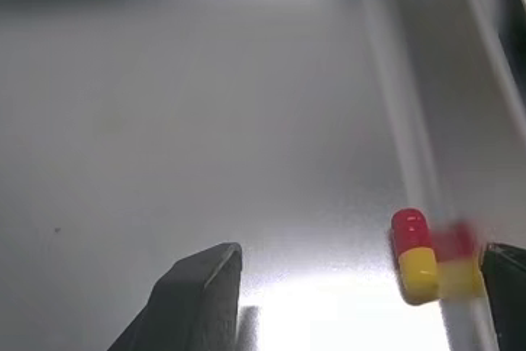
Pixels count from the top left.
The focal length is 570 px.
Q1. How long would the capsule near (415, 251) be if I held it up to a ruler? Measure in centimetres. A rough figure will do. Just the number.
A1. 2

